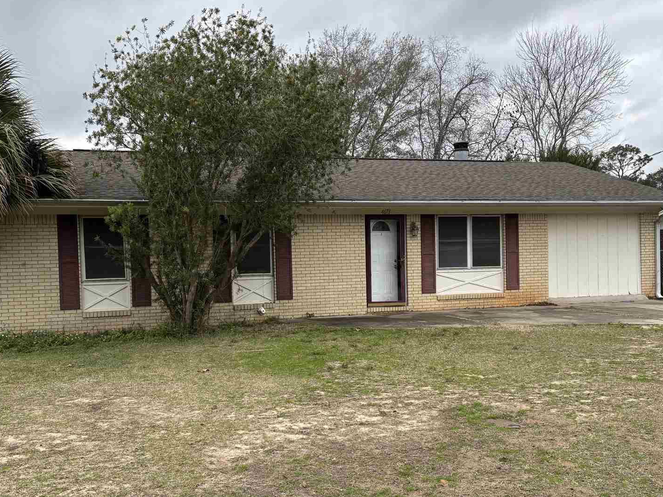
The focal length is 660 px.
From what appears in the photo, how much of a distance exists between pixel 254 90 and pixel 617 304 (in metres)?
9.59

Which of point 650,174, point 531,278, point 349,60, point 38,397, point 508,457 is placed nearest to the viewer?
point 508,457

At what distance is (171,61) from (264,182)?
223 cm

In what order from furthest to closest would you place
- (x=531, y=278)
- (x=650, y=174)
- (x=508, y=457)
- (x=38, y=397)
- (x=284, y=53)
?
(x=650, y=174)
(x=531, y=278)
(x=284, y=53)
(x=38, y=397)
(x=508, y=457)

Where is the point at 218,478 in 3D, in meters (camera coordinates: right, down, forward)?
(-0.72, 1.47, 4.15)

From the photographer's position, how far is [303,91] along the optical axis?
32.2ft

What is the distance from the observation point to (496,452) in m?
4.57

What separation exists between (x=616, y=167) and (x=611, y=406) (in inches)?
1534

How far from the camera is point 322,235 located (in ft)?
43.4

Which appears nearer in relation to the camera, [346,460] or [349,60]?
[346,460]

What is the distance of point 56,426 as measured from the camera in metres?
5.47

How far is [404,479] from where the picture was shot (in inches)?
161

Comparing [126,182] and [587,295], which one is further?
[587,295]

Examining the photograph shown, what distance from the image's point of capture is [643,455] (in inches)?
175

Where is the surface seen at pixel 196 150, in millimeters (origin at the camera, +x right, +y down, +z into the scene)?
(-2033, -1476, 9926)

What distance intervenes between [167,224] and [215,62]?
8.25ft

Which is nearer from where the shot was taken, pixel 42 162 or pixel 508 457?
pixel 508 457

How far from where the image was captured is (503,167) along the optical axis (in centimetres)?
1741

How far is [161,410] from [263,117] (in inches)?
199

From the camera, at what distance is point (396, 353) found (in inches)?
343

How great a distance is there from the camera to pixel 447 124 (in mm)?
33302

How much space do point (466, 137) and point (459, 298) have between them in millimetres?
20551

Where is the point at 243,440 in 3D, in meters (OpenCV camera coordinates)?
(-0.67, 1.46, 4.96)
